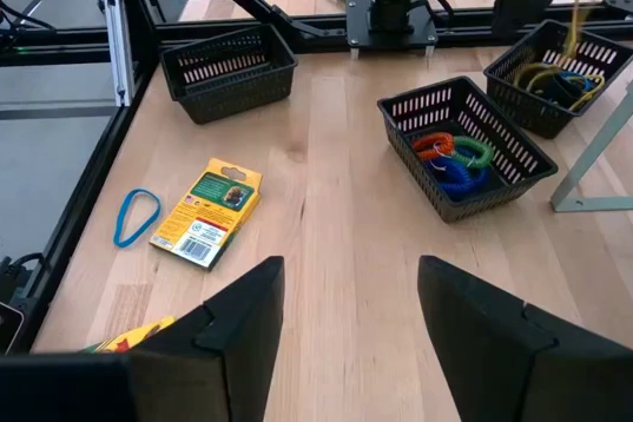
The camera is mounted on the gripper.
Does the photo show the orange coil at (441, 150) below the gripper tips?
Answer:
no
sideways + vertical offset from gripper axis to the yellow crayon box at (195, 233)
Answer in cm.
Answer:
left 13cm, down 10cm
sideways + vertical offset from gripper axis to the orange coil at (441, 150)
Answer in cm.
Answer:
right 11cm, down 3cm
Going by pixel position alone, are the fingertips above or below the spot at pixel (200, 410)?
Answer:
above
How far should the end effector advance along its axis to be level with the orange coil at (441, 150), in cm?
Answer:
29cm
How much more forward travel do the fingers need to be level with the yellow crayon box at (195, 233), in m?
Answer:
0.25m
